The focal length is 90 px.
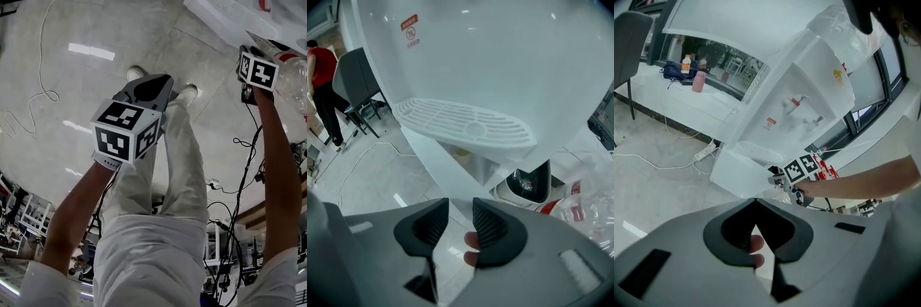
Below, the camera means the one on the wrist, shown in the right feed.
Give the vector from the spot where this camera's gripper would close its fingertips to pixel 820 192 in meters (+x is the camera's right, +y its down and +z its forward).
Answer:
(0.167, 0.064, 0.135)

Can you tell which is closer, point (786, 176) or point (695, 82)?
point (786, 176)

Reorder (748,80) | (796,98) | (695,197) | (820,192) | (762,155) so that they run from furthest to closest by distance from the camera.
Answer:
(748,80)
(695,197)
(762,155)
(820,192)
(796,98)

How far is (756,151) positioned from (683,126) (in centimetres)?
71.0

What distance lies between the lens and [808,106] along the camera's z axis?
0.853ft

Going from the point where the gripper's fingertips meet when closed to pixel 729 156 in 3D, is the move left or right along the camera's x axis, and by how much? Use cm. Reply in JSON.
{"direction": "left", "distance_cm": 15.2}

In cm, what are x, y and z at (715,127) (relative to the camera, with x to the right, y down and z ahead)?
(-38.5, -19.8, 59.6)

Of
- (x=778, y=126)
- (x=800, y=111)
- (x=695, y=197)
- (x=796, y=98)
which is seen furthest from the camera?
(x=695, y=197)

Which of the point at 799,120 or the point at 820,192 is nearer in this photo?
the point at 820,192

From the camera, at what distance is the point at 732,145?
315 mm

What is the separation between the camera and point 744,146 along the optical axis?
327mm

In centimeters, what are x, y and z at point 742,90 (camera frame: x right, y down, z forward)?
(-24.6, -64.4, 78.9)

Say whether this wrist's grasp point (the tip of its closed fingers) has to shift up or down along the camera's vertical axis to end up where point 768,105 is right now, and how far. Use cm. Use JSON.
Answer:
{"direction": "up", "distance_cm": 19.5}

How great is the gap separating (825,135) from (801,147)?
4.201 feet

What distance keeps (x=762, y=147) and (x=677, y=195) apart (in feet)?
1.93

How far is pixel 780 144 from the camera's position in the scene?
38.9 centimetres

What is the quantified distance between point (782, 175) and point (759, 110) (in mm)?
239

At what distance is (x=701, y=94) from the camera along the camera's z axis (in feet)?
1.50

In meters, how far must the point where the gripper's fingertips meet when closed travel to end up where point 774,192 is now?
0.79

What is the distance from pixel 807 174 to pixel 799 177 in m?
0.03

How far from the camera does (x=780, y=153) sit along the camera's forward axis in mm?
432

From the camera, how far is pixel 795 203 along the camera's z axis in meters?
0.28

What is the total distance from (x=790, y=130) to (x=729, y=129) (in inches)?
18.68

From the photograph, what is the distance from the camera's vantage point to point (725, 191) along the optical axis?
57.9 cm

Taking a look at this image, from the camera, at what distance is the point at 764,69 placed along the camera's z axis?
0.25m

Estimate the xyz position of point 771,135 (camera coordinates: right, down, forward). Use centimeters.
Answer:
(1.8, -7.0, 34.4)
